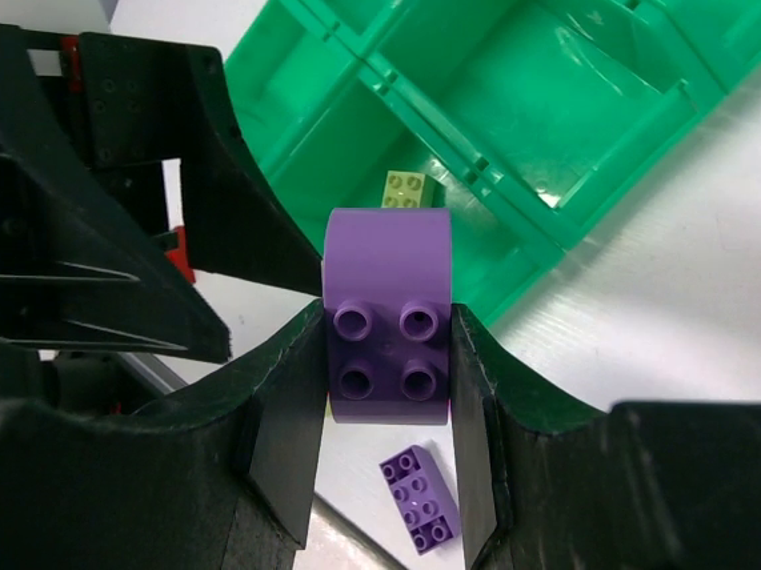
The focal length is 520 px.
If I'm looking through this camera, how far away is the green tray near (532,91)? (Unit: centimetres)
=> The green tray near (532,91) has a depth from the camera of 36.9 cm.
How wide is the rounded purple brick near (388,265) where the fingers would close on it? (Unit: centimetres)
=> To grasp the rounded purple brick near (388,265), the gripper must open about 3.1 cm.
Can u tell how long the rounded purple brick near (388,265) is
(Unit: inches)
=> Tip to tip, the rounded purple brick near (388,265) measures about 2.3 in.
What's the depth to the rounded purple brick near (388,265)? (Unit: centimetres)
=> In this image, the depth of the rounded purple brick near (388,265) is roughly 13.5 cm.
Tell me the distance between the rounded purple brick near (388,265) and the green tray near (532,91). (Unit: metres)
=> Between the rounded purple brick near (388,265) and the green tray near (532,91), the distance is 0.277 m.
